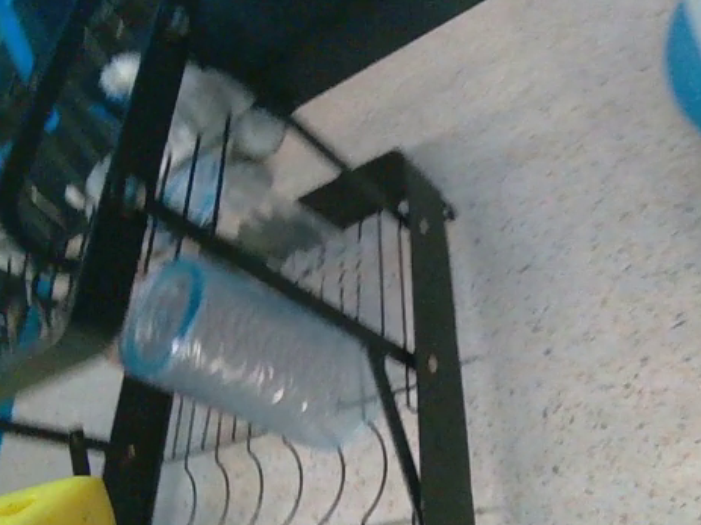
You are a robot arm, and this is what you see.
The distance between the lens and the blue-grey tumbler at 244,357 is 31.4 cm.
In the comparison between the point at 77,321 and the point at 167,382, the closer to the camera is the point at 77,321.
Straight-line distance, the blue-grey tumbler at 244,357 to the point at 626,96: 29.6 cm.
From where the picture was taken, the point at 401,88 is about 55.0 cm away.
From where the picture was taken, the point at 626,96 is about 38.4 cm away.
